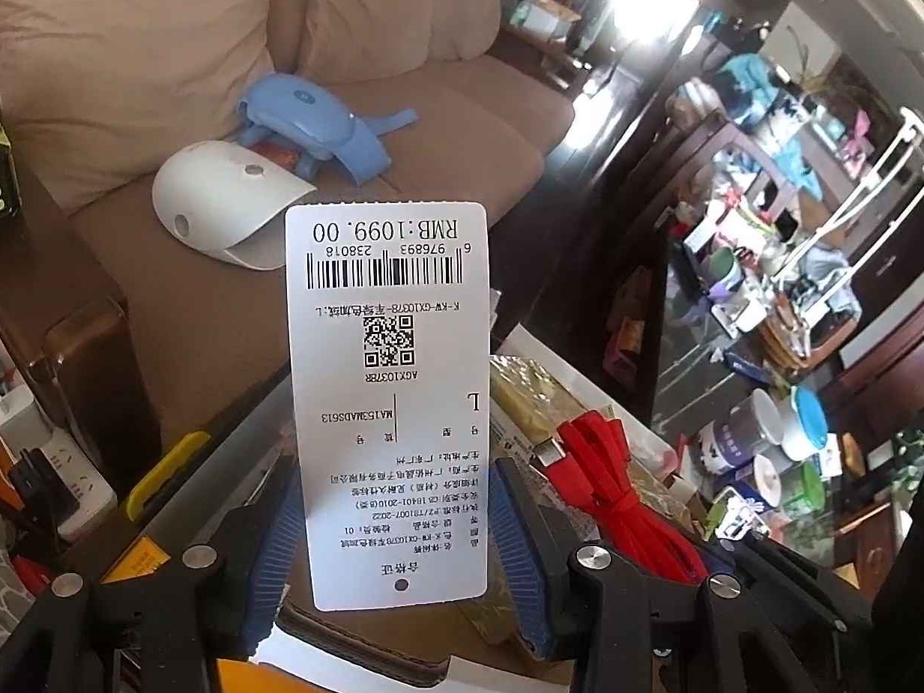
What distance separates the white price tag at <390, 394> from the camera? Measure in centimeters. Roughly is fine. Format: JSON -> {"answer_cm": 11}
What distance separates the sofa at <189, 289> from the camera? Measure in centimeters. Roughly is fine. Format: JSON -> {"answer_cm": 52}
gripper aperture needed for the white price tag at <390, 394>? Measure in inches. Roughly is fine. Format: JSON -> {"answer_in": 2}
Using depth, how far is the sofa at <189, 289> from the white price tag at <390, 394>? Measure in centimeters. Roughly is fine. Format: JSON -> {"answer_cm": 48}
